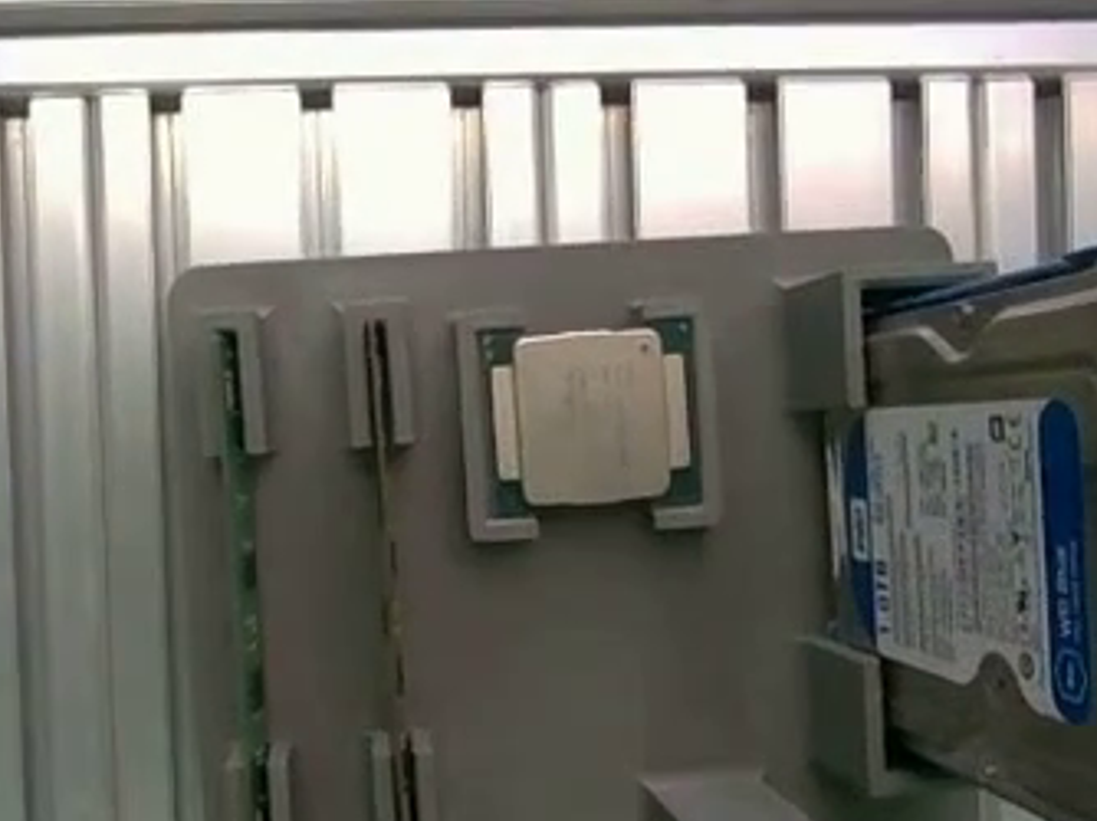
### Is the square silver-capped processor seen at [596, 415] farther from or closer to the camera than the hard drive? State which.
Farther.

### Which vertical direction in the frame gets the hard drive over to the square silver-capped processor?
Up.

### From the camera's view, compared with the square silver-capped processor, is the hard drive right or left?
Right.

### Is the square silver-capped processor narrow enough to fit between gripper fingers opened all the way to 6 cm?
Yes.

